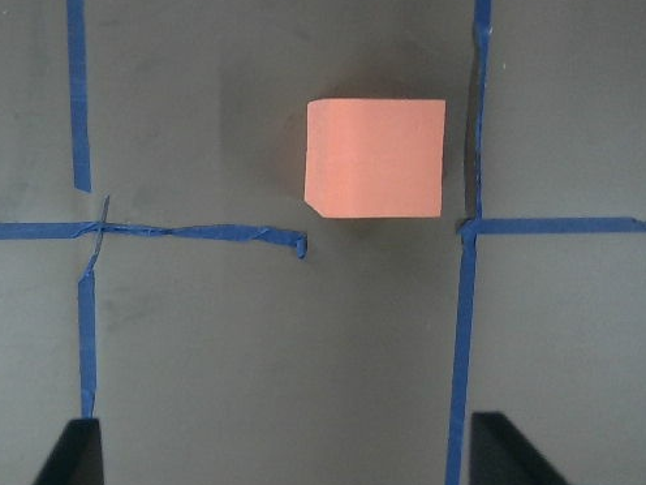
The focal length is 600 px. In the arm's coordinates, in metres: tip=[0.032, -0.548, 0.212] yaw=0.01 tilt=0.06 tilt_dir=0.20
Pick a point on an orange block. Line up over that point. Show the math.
Orange block: at (374, 150)
Where the gripper would land: (238, 274)
Offset right in the image ≈ 0.067 m
Offset up in the image ≈ 0.073 m
Image right, in the arm's axes = (cos(yaw), sin(yaw)) = (cos(0.01), sin(0.01)) = (1.000, 0.010)
Image up, in the arm's axes = (-sin(yaw), cos(yaw)) = (-0.010, 1.000)
Move = offset right × image right + offset up × image up = 0.067 × (1.000, 0.010) + 0.073 × (-0.010, 1.000) = (0.066, 0.074) m
Target = tip + move = (0.032, -0.548) + (0.066, 0.074) = (0.098, -0.474) m
Length of the move = √(0.066² + 0.074²) = 0.099 m
Lined up already (within 0.02 m)? 0.099 ≥ 0.02, so no
